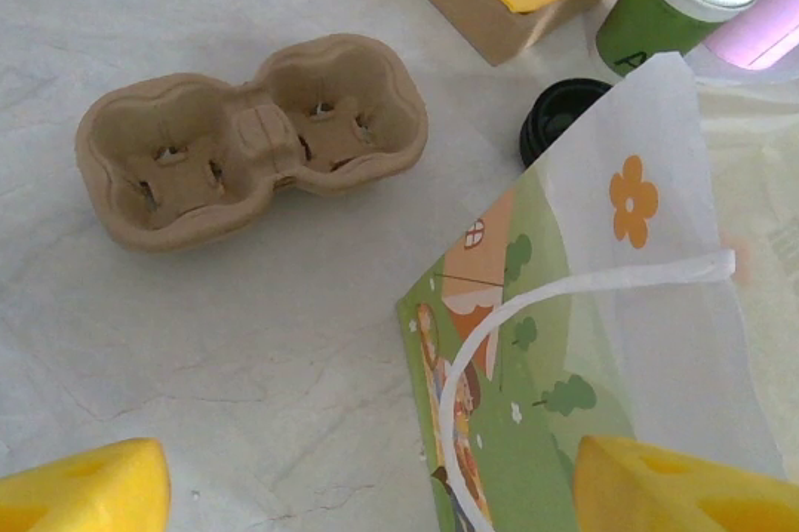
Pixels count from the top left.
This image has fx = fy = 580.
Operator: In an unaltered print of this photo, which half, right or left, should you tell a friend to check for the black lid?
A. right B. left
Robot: A
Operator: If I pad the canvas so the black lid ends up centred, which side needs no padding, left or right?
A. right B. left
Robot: B
